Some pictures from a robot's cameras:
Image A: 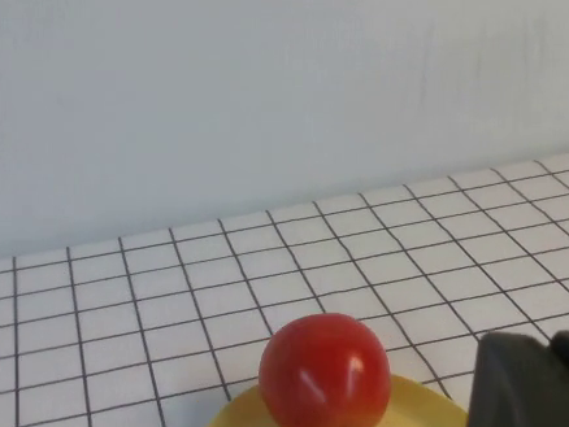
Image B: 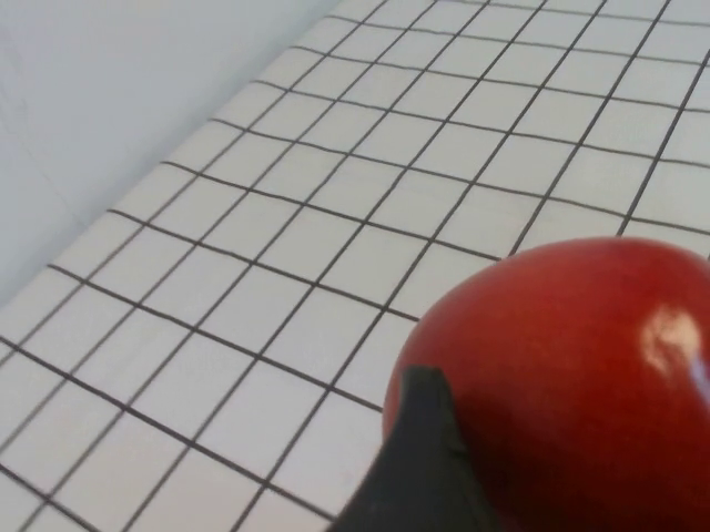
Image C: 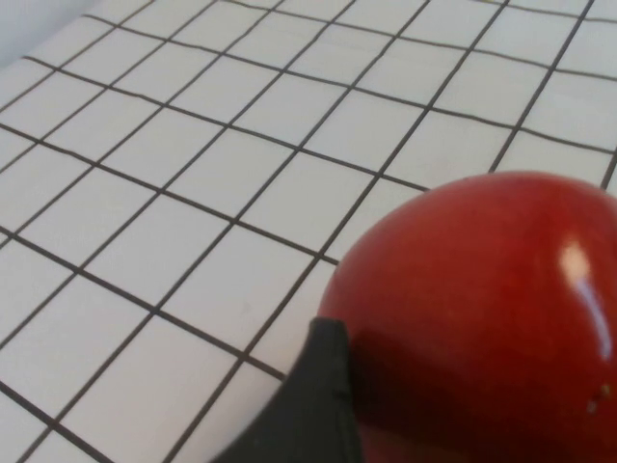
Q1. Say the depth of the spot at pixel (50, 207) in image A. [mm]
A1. 702 mm

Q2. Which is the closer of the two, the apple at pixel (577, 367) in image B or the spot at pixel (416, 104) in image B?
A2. The apple at pixel (577, 367) in image B

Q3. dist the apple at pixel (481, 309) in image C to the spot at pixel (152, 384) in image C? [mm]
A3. 140 mm

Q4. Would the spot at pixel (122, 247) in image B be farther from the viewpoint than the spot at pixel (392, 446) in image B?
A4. Yes

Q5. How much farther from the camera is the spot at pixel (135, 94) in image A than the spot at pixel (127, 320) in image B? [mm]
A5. 317 mm

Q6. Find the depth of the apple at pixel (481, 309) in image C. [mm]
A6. 91 mm

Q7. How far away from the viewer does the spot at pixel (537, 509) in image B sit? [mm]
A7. 100 mm

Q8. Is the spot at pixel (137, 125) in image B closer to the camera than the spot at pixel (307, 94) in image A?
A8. Yes

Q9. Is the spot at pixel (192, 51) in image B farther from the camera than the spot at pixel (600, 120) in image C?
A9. Yes

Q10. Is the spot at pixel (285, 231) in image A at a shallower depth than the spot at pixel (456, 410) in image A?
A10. No

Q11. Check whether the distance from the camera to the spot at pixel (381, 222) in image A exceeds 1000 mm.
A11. No

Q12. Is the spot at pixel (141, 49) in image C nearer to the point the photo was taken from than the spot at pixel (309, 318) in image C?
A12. No

